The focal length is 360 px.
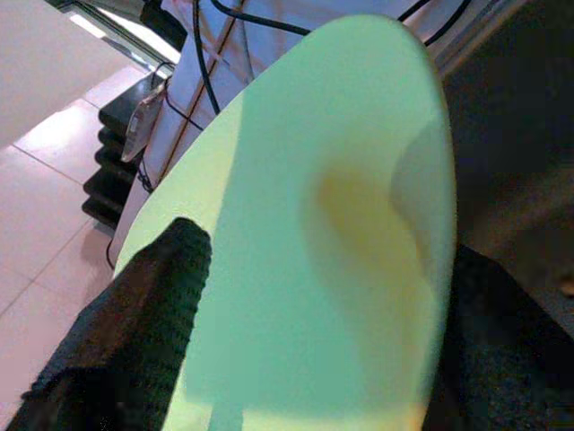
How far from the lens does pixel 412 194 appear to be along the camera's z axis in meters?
0.079

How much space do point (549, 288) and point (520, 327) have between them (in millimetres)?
331

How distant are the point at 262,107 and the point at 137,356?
15.9 centimetres

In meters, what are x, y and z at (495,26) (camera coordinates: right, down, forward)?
(0.172, -0.149, 0.286)

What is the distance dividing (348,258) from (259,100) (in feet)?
0.425

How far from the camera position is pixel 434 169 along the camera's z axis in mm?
77

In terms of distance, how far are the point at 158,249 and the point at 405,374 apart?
2.29 inches

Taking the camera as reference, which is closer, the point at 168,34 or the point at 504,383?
the point at 504,383

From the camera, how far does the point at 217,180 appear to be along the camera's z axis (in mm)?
221

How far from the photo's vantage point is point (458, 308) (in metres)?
0.068

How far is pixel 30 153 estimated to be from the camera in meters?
0.911

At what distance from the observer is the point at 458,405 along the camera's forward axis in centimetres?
6.3

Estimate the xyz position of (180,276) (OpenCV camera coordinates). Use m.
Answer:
(-0.023, 0.014, 0.080)

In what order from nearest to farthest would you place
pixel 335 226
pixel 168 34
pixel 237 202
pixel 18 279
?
pixel 335 226 → pixel 237 202 → pixel 168 34 → pixel 18 279

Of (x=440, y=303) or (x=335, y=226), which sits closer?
(x=440, y=303)

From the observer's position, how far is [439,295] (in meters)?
0.068

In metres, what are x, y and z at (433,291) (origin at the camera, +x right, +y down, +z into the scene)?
(0.029, 0.015, 0.068)

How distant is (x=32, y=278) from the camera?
0.794m

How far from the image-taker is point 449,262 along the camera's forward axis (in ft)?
0.226

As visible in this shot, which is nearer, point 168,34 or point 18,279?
point 168,34

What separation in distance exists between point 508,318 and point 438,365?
1.5 centimetres

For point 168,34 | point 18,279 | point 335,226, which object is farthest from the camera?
point 18,279

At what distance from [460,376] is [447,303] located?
13mm
